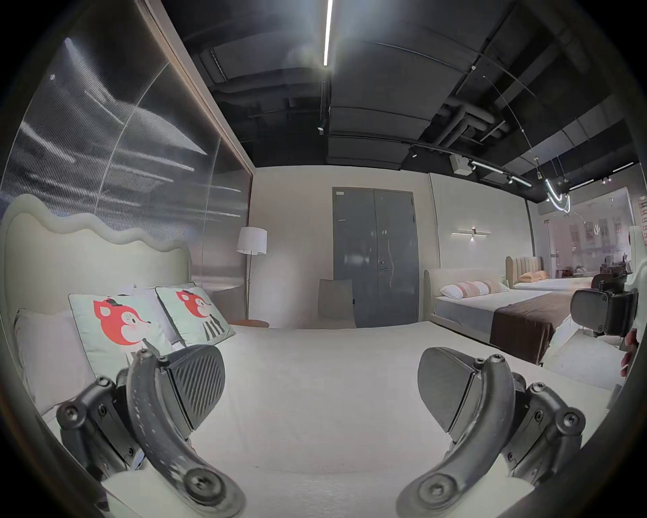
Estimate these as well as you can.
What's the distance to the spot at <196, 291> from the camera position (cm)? 101 centimetres
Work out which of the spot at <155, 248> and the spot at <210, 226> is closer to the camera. The spot at <155, 248>
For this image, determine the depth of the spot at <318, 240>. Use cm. 296 centimetres
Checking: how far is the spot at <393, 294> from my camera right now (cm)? 293 centimetres
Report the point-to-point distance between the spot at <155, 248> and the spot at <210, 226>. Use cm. 91 centimetres
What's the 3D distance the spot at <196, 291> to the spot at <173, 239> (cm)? 55 centimetres
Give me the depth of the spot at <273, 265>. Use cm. 289 centimetres
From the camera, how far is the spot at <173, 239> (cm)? 118 centimetres
